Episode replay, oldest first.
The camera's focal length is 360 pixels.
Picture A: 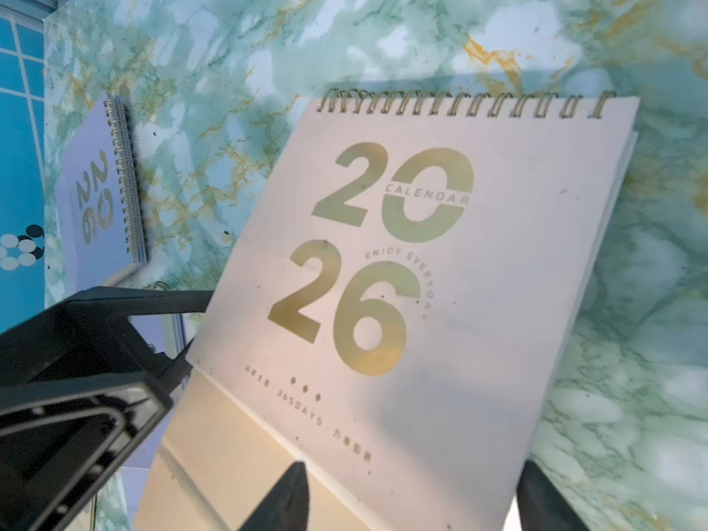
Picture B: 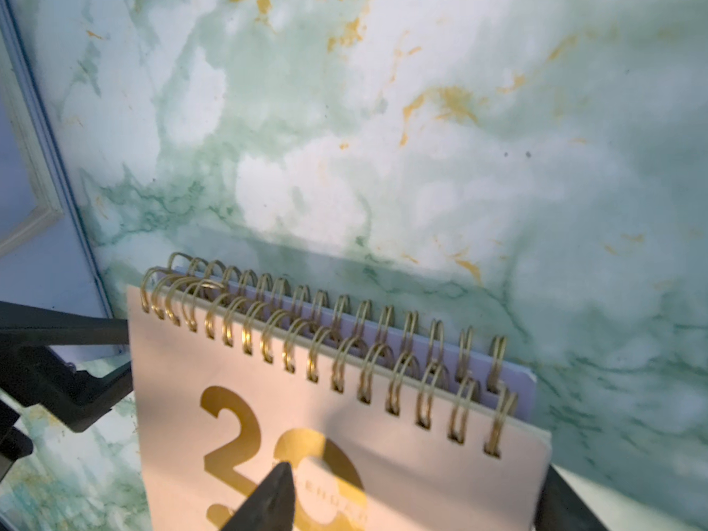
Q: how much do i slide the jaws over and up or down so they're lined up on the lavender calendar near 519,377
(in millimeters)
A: right: 32 millimeters, up: 21 millimeters
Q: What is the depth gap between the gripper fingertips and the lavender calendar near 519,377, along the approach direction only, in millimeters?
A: approximately 15 millimeters
